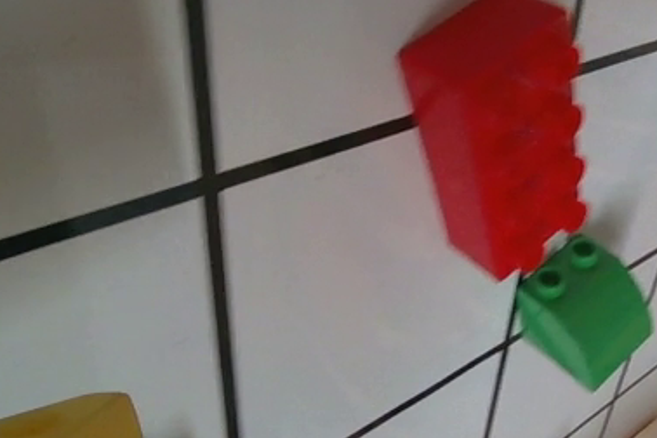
### If the camera may only move in a straight line, which of the green brick at <584, 310> or the red brick at <497, 131> is the longer trip to bump?
The green brick

### When painting this scene from back to front, would the green brick at <584, 310> be painted after the red brick at <497, 131>?
No

